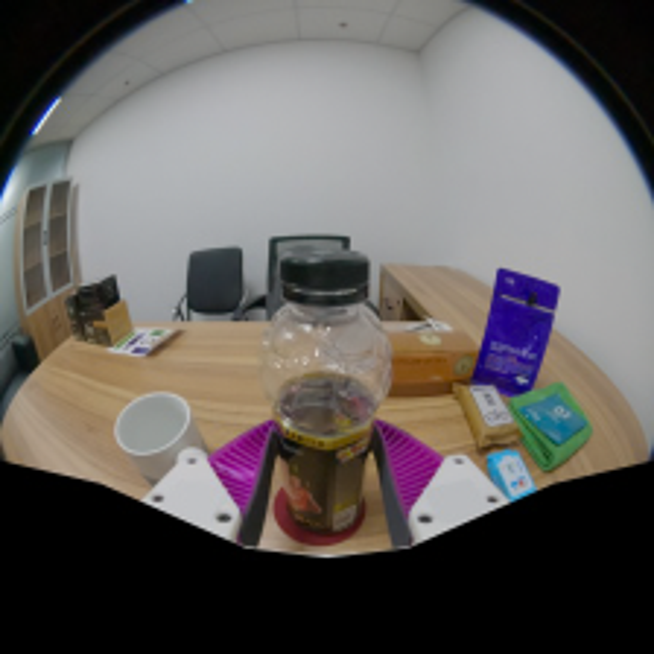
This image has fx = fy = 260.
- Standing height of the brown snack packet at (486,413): 34 mm
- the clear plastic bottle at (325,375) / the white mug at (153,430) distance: 247 mm
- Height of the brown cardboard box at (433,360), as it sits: 78 mm
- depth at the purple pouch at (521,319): 318 mm
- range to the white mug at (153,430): 214 mm
